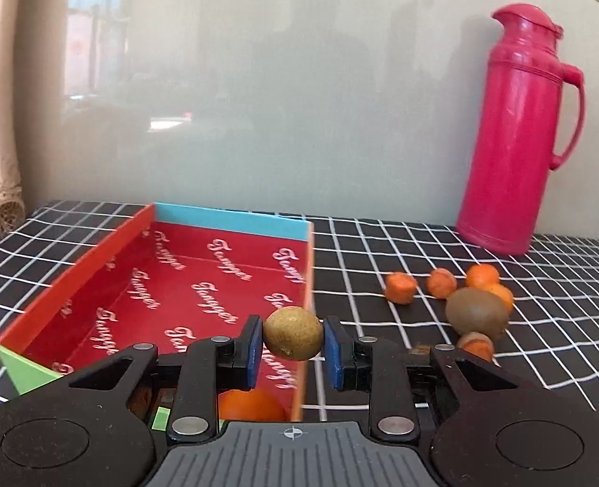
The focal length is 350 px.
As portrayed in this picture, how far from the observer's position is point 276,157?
52.4 cm

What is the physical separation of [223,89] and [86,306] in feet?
1.233

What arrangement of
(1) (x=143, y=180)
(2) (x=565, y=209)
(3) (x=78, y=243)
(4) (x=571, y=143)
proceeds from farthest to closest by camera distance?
(2) (x=565, y=209)
(1) (x=143, y=180)
(4) (x=571, y=143)
(3) (x=78, y=243)

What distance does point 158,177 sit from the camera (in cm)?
52.7

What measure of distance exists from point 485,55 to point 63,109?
71.2cm

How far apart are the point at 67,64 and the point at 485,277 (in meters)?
0.677

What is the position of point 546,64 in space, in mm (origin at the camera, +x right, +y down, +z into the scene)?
(347, -249, 354)

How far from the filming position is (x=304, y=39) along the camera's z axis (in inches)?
17.81

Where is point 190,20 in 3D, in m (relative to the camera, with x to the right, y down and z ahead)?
(-0.162, -0.332, 0.430)

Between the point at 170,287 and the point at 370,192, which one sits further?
the point at 370,192

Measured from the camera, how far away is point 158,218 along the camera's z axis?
0.345m

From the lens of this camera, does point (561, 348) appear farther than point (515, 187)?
No

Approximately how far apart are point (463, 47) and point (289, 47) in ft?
0.919

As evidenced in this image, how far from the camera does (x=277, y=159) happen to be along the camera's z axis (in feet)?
1.725

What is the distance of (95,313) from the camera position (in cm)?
24.3

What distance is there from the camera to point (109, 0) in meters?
0.399

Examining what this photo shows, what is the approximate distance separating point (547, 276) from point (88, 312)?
1.797 ft

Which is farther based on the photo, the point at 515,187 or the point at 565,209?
the point at 565,209

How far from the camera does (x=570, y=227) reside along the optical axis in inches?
23.15

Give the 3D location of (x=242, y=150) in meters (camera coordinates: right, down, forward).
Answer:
(-0.087, -0.141, 0.518)

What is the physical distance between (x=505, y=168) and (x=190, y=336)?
0.456 m

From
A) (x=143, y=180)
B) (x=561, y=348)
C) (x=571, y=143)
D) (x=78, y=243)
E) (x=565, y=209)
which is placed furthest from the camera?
(x=565, y=209)

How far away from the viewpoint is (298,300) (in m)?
0.318
